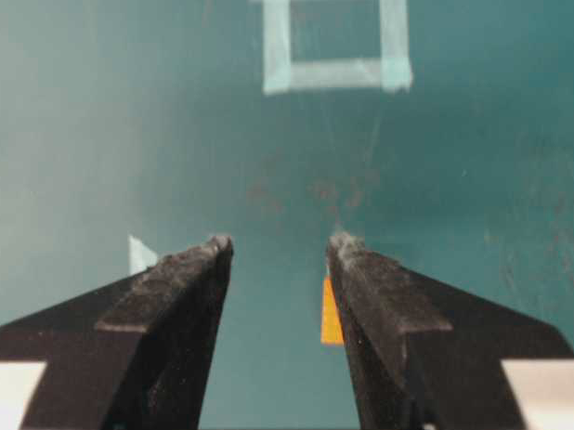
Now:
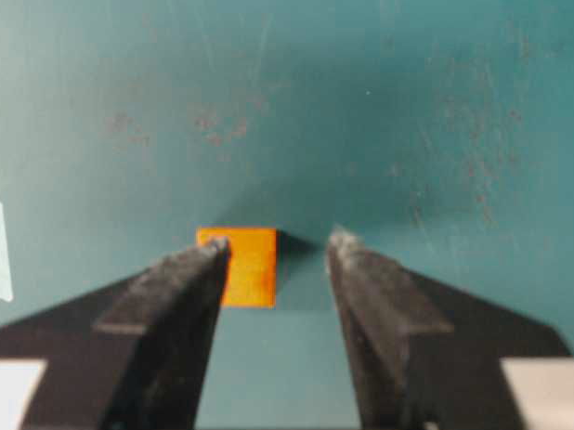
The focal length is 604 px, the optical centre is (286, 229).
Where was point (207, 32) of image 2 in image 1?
[329, 122]
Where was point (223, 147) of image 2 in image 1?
[340, 215]
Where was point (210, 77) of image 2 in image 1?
[331, 158]
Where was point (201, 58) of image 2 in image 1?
[324, 142]
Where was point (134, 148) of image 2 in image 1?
[266, 214]
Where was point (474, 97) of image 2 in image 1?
[556, 178]
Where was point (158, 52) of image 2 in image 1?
[289, 137]
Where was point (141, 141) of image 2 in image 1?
[273, 209]
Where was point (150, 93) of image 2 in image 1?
[281, 170]
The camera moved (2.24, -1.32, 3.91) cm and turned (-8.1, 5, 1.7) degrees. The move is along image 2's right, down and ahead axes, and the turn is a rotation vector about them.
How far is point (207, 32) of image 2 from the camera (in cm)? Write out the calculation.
Match in image 1: (329, 122)
Lens distortion: small
Corrected for the turn = (329, 122) rotated by (8.1, -5, -1.7) degrees = (272, 31)
Shift in x = 272 - 207 = 65 px
Pixels from centre = 272 - 286 = -14 px
Depth = (focal length * move right - pixels from centre * move ahead) / shift = (604 * 2.24 - (-14) * 3.91) / 65 = (1352.96 - (-54.74)) / 65 = 1407.7 / 65 = 21.7 cm
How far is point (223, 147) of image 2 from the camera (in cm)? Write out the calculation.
Match in image 1: (340, 215)
Lens distortion: small
Corrected for the turn = (340, 215) rotated by (8.1, -5, -1.7) degrees = (286, 128)
Shift in x = 286 - 223 = 63 px
Pixels from centre = 286 - 286 = 0 px
Depth = (focal length * move right - pixels from centre * move ahead) / shift = (604 * 2.24 - 0 * 3.91) / 63 = (1352.96 - 0) / 63 = 1352.96 / 63 = 21.5 cm
